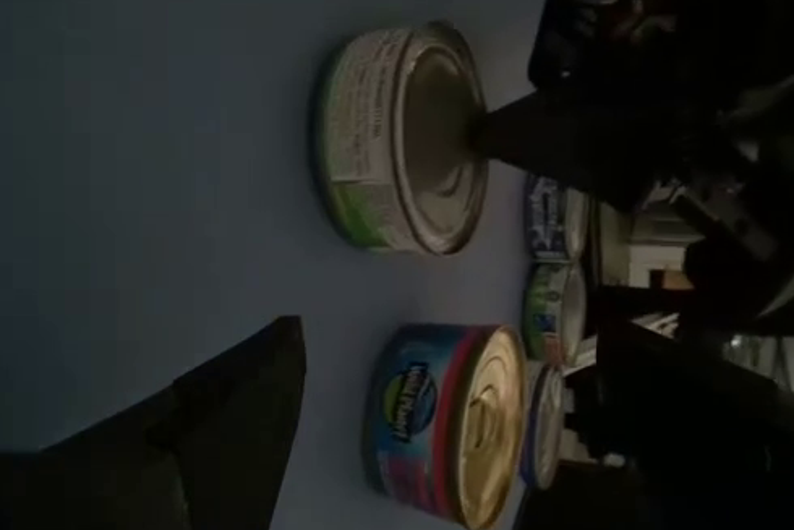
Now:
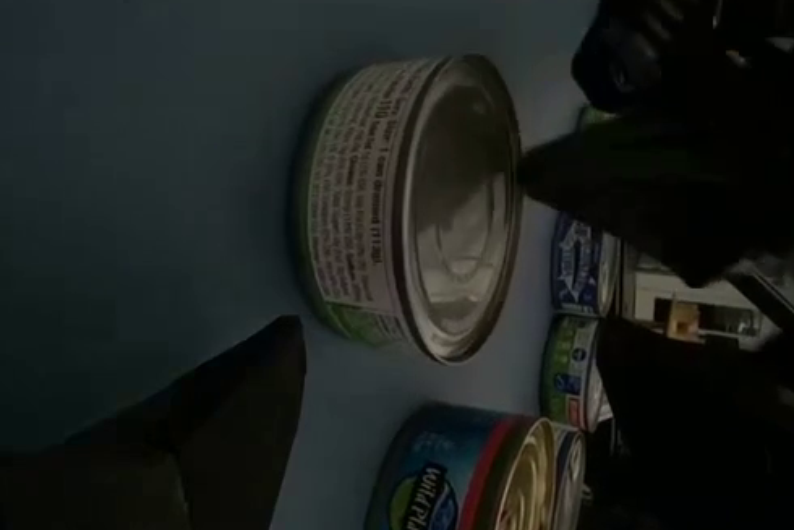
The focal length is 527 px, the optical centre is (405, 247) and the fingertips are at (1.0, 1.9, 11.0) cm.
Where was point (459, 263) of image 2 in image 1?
[442, 183]
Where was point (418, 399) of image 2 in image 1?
[405, 320]
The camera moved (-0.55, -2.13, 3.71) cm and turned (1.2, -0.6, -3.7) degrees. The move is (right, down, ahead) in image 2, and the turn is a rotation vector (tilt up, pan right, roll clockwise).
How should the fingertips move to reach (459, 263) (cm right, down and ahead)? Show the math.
In image 1: (442, 183)
Lens distortion: small
With the camera's turn undone = (442, 183) rotated by (-1.2, 0.6, 3.7) degrees = (451, 197)
Disparity in y = 197 − 263 = -66 px
Pixels from centre = 197 − 247 = -50 px
Depth = (focal length × move down − pixels from centre × move ahead) / disparity = (527 × (-2.13) − (-50) × 3.71) / (-66) = (-1122.51 − (-185.5)) / (-66) = -937.01 / (-66) = 14.2 cm
Right of the camera = (x − centre x) × depth / focal length = (459 − 405) × 14.2 / 527 = 1.5 cm
Down from the camera = (y − centre y) × depth / focal length = (263 − 247) × 14.2 / 527 = 0.4 cm
From the fingertips = (right, down, depth) − fingertips = (1.5, 0.4, 14.2) − (1.0, 1.9, 11.0) = (0.5, -1.5, 3.2) cm
Between the fingers? no
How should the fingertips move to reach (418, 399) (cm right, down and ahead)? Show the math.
In image 1: (405, 320)
Lens distortion: small
With the camera's turn undone = (405, 320) rotated by (-1.2, 0.6, 3.7) degrees = (405, 331)
Disparity in y = 331 − 399 = -68 px
Pixels from centre = 331 − 247 = 84 px
Depth = (focal length × move down − pixels from centre × move ahead) / disparity = (527 × (-2.13) − 84 × 3.71) / (-68) = (-1122.51 − 311.64) / (-68) = -1434.15 / (-68) = 21.1 cm
Right of the camera = (x − centre x) × depth / focal length = (418 − 405) × 21.1 / 527 = 0.5 cm
Down from the camera = (y − centre y) × depth / focal length = (399 − 247) × 21.1 / 527 = 6.1 cm
From the fingertips = (right, down, depth) − fingertips = (0.5, 6.1, 21.1) − (1.0, 1.9, 11.0) = (-0.5, 4.2, 10.1) cm
Between the fingers? no
